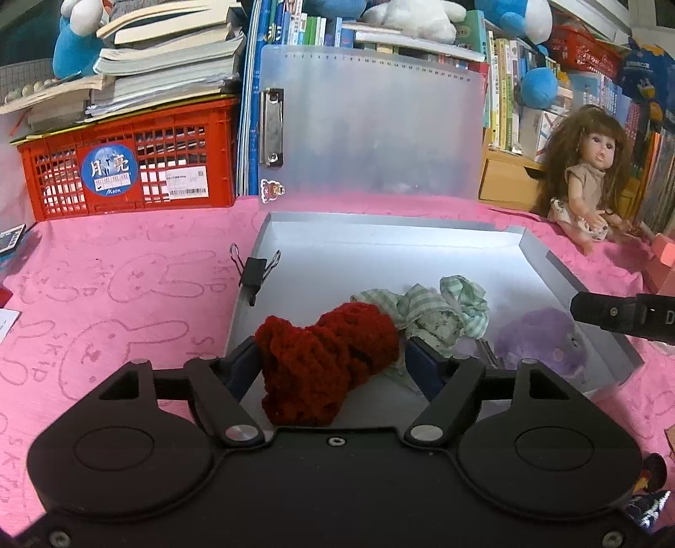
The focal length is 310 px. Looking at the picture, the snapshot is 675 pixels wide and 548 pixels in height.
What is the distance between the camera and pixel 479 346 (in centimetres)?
19.3

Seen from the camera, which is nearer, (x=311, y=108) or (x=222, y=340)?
(x=222, y=340)

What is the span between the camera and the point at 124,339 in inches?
7.61

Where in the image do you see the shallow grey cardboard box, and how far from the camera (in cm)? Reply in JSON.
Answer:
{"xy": [555, 272], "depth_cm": 27.6}

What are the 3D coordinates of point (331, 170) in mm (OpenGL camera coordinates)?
(-6, 127, -406)

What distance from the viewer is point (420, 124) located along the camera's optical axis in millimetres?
399

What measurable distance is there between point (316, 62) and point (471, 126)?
0.239 metres

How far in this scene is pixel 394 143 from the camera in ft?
1.338

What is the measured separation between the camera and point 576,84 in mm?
420

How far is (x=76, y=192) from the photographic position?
1.152 ft

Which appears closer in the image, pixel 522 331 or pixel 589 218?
pixel 522 331

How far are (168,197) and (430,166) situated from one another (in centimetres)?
37.6

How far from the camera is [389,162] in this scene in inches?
16.50

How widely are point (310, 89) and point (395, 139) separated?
0.134 m

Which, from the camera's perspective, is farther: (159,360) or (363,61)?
(363,61)

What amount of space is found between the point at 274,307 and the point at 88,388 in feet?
0.504

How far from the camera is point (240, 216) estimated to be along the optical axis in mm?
377

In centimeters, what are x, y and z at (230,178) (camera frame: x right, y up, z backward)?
(-14.0, 11.6, -39.1)
